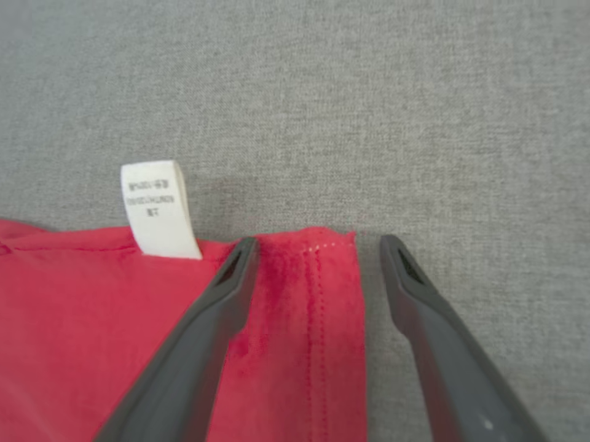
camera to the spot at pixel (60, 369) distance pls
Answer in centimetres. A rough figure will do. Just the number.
14
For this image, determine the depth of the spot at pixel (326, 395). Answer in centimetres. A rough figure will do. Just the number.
10
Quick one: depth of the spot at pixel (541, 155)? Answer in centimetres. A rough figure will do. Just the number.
10
